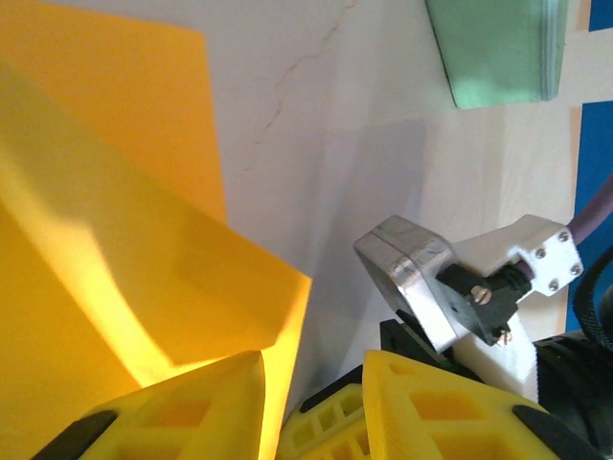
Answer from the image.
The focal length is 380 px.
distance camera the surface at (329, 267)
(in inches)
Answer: around 7.6 in
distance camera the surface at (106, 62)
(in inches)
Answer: around 3.6 in
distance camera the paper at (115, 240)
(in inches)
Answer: around 3.8 in
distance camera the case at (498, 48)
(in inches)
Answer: around 12.2 in
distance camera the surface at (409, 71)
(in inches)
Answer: around 10.8 in
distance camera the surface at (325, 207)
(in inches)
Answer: around 7.3 in
